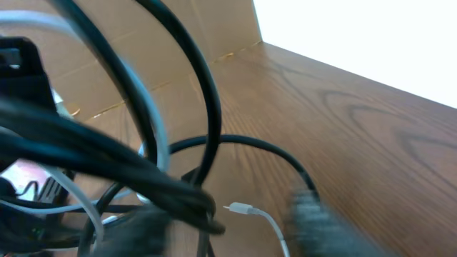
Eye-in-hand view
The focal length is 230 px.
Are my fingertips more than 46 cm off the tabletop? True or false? False
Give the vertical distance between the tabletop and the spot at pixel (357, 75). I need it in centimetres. Roughly 0.0 cm
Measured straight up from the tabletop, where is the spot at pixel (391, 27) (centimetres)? Roughly 11.7 cm
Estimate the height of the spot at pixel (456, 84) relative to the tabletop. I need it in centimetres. Roughly 4.2 cm
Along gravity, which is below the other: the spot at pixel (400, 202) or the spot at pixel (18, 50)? The spot at pixel (400, 202)
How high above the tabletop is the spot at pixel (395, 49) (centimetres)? Roughly 8.0 cm
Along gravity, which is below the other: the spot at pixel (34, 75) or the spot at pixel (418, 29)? The spot at pixel (418, 29)
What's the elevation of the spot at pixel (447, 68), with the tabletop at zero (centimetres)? Roughly 6.5 cm
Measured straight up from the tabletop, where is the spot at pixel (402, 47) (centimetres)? Roughly 8.6 cm
